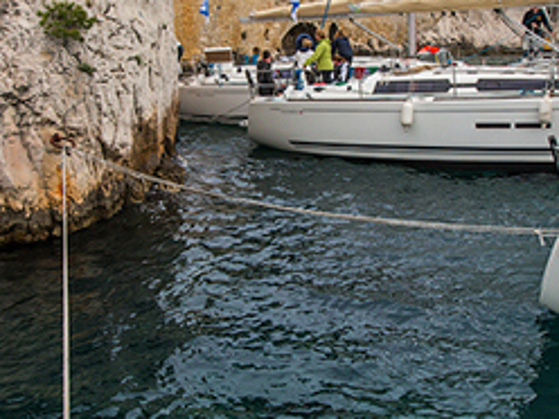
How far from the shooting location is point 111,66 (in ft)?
35.8

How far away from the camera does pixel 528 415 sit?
204 inches

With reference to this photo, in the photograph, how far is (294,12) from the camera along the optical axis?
17885 mm

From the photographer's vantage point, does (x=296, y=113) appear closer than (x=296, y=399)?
No

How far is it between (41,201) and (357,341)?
17.8ft

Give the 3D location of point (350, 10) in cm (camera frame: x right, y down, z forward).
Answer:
(191, -535, 1663)

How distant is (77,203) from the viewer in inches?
395

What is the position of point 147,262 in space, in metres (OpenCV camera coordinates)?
(-1.78, 0.69, 8.87)

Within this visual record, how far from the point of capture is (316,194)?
39.8ft

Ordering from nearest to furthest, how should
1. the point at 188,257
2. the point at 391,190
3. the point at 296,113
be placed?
the point at 188,257 → the point at 391,190 → the point at 296,113

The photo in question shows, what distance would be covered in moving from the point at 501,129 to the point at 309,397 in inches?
371

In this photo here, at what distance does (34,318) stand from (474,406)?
467 cm

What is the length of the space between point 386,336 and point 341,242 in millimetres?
2862

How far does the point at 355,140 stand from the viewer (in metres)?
14.5

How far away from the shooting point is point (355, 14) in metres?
16.9

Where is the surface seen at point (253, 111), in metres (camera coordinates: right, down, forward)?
(-0.63, -2.52, 16.00)

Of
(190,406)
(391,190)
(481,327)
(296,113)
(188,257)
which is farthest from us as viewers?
(296,113)

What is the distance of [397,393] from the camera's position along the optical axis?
554cm

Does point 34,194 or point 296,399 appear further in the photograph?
point 34,194

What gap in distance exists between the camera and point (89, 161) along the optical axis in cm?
1023

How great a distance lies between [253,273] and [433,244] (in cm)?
260

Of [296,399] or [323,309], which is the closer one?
[296,399]

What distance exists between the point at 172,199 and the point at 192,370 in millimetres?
6114
